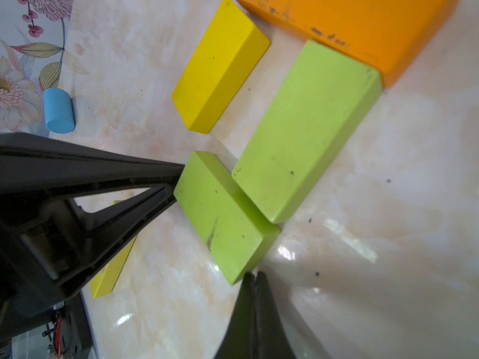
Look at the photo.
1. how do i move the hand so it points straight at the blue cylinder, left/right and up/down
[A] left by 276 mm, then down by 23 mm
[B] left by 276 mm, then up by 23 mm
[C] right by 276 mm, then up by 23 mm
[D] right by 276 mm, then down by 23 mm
[B]
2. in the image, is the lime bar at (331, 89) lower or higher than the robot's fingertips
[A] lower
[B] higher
[B]
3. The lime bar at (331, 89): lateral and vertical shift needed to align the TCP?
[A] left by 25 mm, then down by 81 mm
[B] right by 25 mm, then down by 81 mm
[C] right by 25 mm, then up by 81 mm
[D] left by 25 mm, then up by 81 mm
[C]
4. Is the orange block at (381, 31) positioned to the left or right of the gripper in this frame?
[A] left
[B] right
[B]
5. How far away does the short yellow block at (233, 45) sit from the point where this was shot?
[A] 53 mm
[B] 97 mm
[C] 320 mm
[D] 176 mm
[B]
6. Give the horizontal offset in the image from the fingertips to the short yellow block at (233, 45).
left by 13 mm
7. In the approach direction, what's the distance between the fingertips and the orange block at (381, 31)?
11 mm
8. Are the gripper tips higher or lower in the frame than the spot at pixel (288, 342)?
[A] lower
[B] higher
[B]
